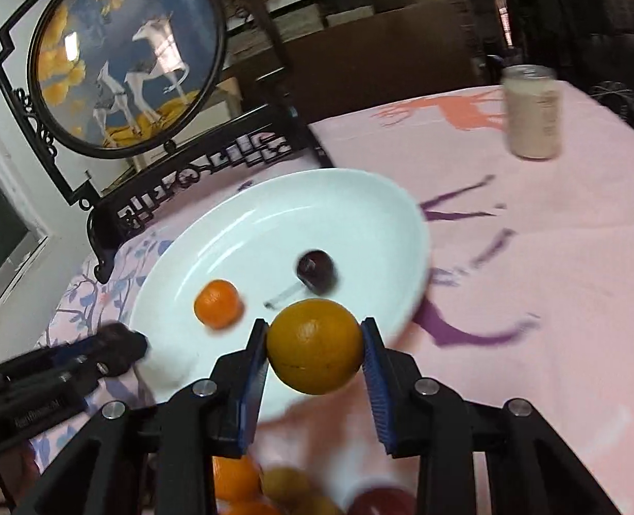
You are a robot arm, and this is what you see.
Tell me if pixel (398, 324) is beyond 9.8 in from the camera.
no

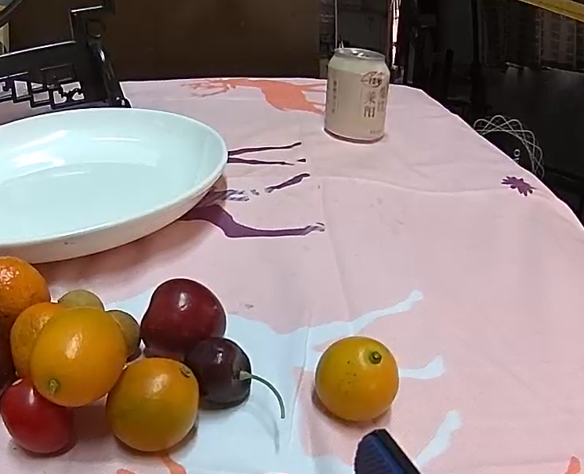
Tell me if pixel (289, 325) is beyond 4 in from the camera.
yes

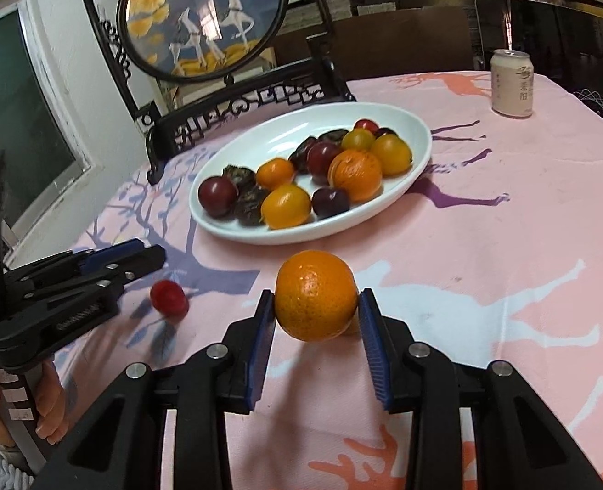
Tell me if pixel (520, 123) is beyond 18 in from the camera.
no

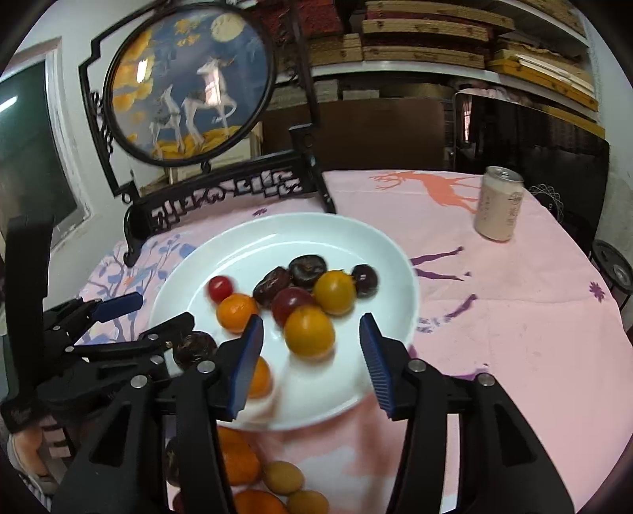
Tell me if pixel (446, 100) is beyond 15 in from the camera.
yes

